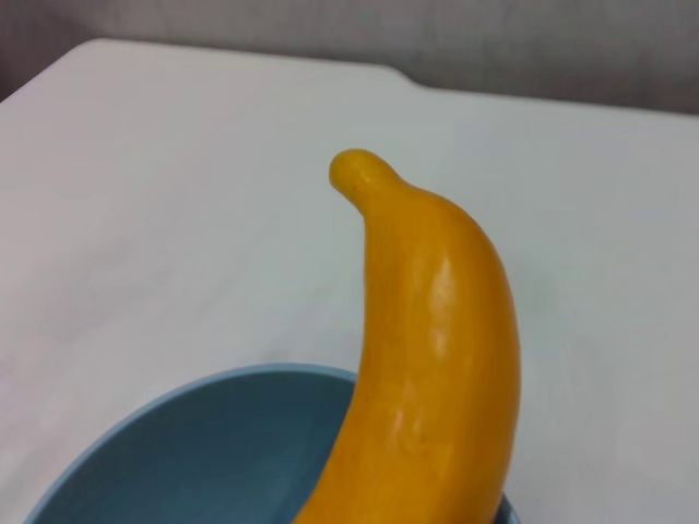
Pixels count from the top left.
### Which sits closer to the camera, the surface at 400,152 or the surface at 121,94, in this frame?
surface at 400,152

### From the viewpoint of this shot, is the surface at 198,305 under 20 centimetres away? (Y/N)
N.

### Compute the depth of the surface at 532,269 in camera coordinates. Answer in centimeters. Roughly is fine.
39

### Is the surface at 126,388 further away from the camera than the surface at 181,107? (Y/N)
N.

